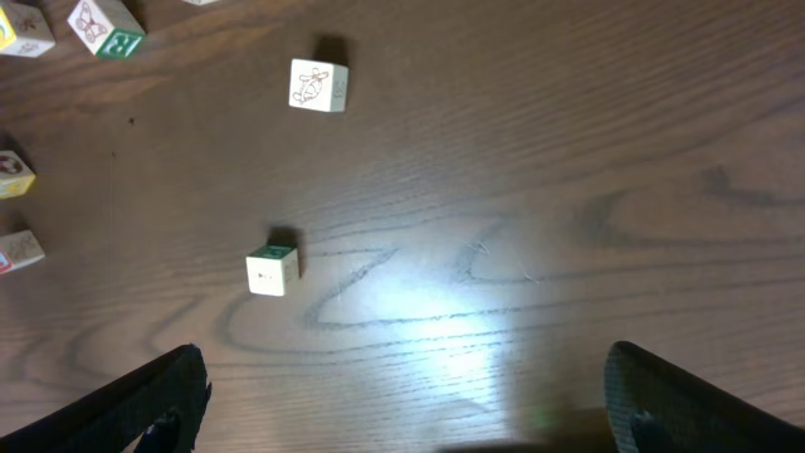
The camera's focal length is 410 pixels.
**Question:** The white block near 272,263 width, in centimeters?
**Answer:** Best guess: 4.0 cm.

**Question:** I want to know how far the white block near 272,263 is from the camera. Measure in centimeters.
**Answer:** Somewhere near 31.0 cm.

